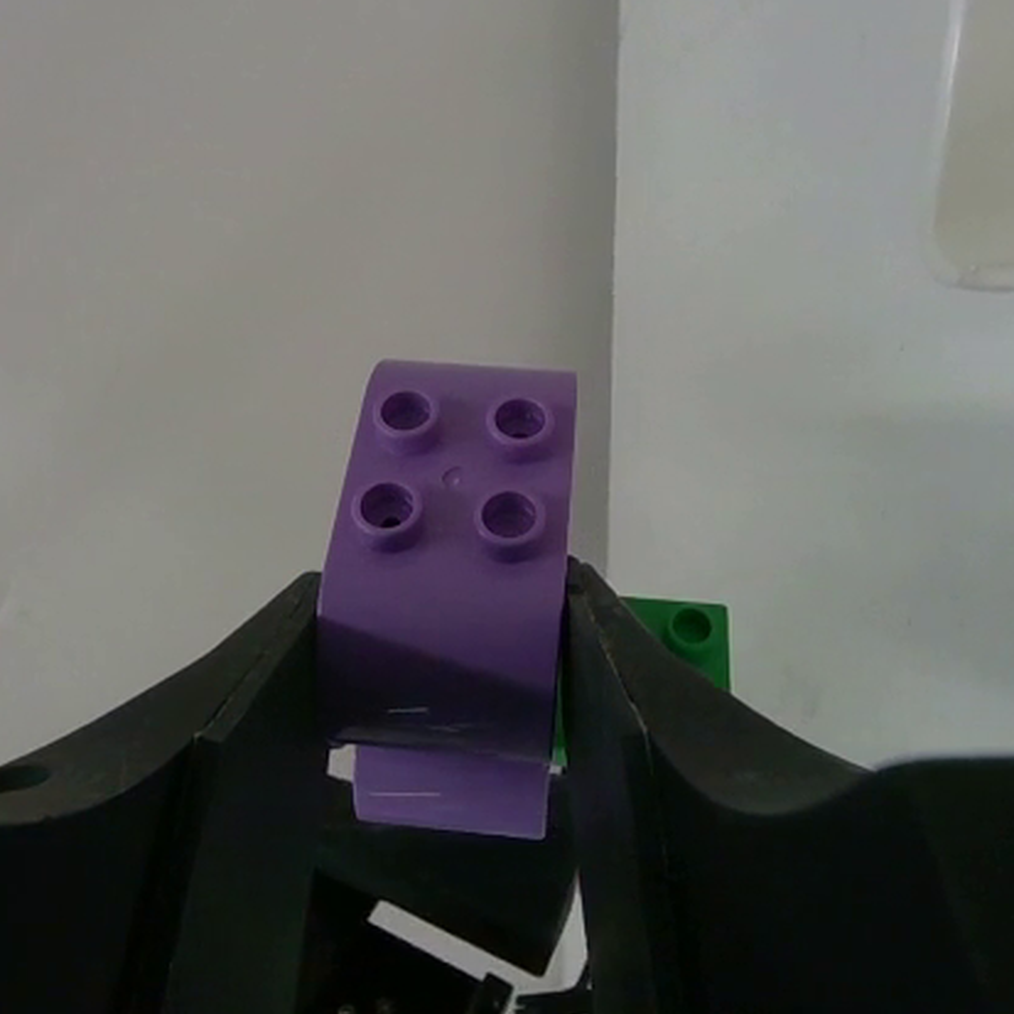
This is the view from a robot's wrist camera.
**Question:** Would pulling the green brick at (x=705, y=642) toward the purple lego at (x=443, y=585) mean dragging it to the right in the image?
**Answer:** no

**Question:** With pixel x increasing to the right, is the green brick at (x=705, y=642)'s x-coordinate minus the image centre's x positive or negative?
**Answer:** positive

